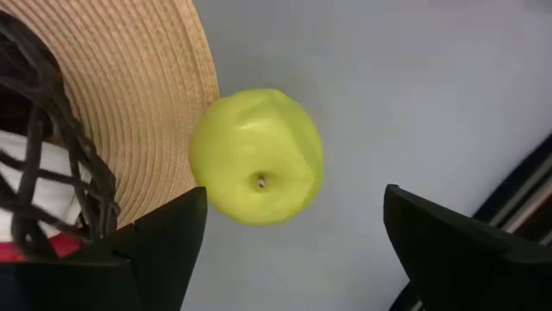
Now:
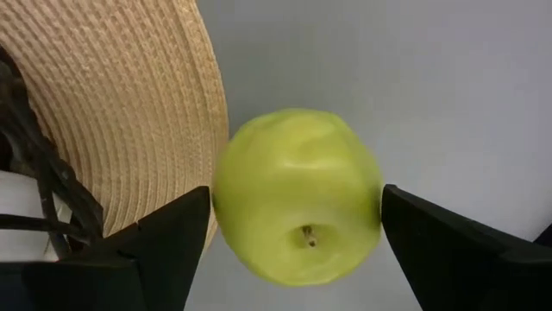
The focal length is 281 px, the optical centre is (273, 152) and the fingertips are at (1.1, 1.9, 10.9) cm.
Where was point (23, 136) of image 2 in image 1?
[61, 118]
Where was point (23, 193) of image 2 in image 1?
[58, 160]
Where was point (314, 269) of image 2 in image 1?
[270, 208]
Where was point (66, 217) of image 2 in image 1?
[87, 179]
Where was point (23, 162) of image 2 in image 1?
[60, 137]
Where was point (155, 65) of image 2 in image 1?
[165, 63]
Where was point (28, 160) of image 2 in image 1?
[62, 134]
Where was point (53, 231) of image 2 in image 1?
[77, 187]
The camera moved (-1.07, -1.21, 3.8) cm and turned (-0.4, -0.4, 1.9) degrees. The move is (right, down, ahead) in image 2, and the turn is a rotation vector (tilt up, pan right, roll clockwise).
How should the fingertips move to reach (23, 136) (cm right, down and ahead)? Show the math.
In image 1: (61, 118)
Lens distortion: small
Without the rotation = (61, 118) rotated by (0.4, 0.4, -1.9) degrees = (63, 123)
Shift in x = 63 - 23 = 40 px
Pixels from centre = 63 - 273 = -210 px
Depth = (focal length * move right - pixels from centre * move ahead) / shift = (281 * (-1.07) - (-210) * 3.8) / 40 = (-300.67 - (-798)) / 40 = 497.33 / 40 = 12.4 cm
Right of the camera: about -11.2 cm
Down from the camera: about -0.7 cm
From the fingertips = (right, down, depth) - fingertips = (-11.2, -0.7, 12.4) - (1.1, 1.9, 10.9) = (-12.3, -2.6, 1.5) cm
Between the fingers? no
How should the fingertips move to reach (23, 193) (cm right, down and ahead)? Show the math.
In image 1: (58, 160)
Lens distortion: small
Without the rotation = (58, 160) rotated by (0.4, 0.4, -1.9) degrees = (61, 165)
Shift in x = 61 - 23 = 38 px
Pixels from centre = 61 - 273 = -212 px
Depth = (focal length * move right - pixels from centre * move ahead) / shift = (281 * (-1.07) - (-212) * 3.8) / 38 = (-300.67 - (-805.6)) / 38 = 504.93 / 38 = 13.3 cm
Right of the camera: about -12.0 cm
Down from the camera: about 2.0 cm
From the fingertips = (right, down, depth) - fingertips = (-12.0, 2.0, 13.3) - (1.1, 1.9, 10.9) = (-13.1, 0.1, 2.4) cm
Between the fingers? no
